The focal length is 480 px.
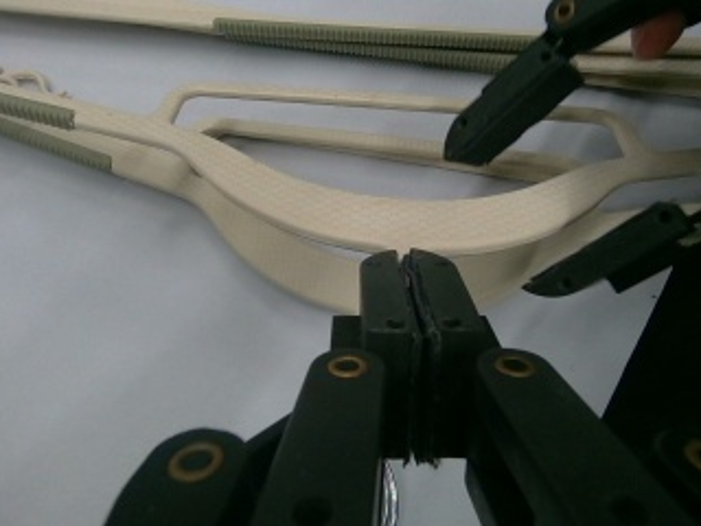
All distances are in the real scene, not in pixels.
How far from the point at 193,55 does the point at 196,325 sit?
0.385ft

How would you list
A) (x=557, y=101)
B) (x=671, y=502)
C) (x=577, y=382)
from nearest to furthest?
(x=671, y=502) < (x=557, y=101) < (x=577, y=382)

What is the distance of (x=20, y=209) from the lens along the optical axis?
17.6 cm

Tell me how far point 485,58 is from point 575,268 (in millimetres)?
116

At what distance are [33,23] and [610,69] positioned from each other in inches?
9.67

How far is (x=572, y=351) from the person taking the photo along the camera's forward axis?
0.163 m

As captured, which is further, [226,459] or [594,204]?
[594,204]

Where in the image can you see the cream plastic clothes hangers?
[329,215]

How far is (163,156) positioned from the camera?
0.579ft

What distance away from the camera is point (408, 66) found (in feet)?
0.667

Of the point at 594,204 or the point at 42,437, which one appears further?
the point at 42,437

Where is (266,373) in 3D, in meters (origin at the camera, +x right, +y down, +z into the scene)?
(-0.028, 0.037, 0.158)

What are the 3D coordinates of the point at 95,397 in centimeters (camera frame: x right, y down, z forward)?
(-8.3, 4.4, 15.4)

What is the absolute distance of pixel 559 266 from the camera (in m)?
0.118

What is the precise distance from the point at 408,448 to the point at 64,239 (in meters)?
0.153

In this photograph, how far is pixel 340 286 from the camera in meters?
0.163

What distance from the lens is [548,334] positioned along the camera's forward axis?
165 mm

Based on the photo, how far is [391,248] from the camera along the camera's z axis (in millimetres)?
104
